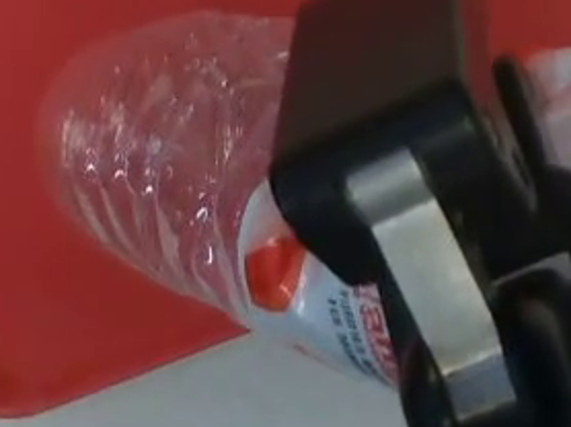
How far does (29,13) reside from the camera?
0.433m

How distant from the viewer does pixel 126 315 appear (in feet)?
1.633

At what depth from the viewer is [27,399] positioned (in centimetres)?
51.0

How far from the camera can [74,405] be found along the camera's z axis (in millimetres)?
531

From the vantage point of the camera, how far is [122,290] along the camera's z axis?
49.2 centimetres

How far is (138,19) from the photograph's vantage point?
1.410 feet

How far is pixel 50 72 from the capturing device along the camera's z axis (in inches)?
17.49

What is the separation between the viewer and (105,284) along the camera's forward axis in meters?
0.491
